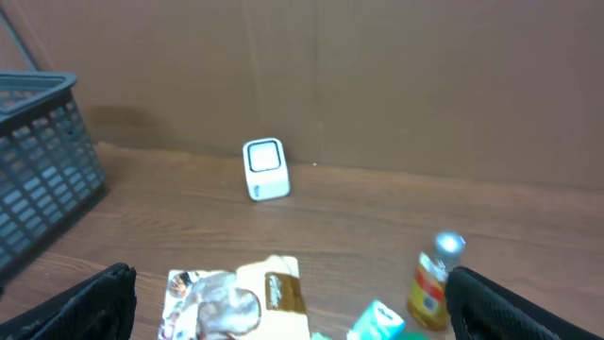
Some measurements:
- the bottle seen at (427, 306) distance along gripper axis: 23 cm
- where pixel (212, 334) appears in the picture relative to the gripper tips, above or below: below
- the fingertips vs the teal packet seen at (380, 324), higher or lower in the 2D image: higher
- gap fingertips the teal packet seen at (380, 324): 40 cm
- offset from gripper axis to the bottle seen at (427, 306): right: 17 cm, down: 28 cm
